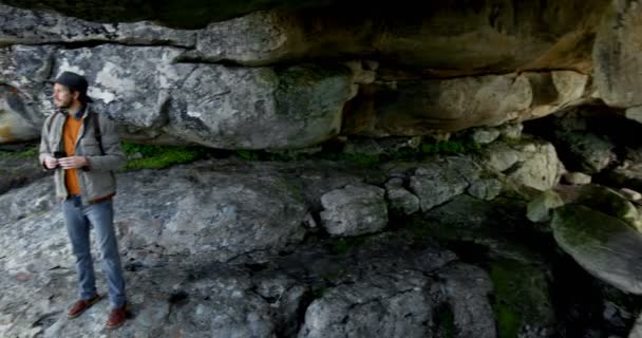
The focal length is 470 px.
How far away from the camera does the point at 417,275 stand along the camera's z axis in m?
5.70

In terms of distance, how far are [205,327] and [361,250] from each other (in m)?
2.32

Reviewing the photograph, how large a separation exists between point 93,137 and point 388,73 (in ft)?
15.8

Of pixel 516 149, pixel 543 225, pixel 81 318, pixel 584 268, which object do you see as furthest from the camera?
pixel 516 149

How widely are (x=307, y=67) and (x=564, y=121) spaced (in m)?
8.17

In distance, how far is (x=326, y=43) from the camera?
6.41 meters

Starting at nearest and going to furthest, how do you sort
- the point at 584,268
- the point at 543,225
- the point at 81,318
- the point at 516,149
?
the point at 81,318
the point at 584,268
the point at 543,225
the point at 516,149

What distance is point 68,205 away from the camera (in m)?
4.34

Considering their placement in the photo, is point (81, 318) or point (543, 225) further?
point (543, 225)

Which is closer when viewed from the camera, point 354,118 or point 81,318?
point 81,318

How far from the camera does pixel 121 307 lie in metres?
4.68

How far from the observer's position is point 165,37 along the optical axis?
6156mm

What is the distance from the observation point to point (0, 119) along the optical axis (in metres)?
7.07

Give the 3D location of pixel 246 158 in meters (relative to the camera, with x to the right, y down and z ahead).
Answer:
(-1.24, -0.17, 7.84)

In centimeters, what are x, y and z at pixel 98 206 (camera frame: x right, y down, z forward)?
(-203, 34, 429)

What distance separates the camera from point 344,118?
7.98 m

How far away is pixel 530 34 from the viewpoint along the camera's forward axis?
6934 mm

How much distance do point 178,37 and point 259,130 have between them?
1618 mm

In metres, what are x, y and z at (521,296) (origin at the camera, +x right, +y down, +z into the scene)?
(2.40, 1.53, 5.64)

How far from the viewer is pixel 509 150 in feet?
31.2

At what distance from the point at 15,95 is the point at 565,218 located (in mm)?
7894

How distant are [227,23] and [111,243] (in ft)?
10.2

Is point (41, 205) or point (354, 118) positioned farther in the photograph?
point (354, 118)
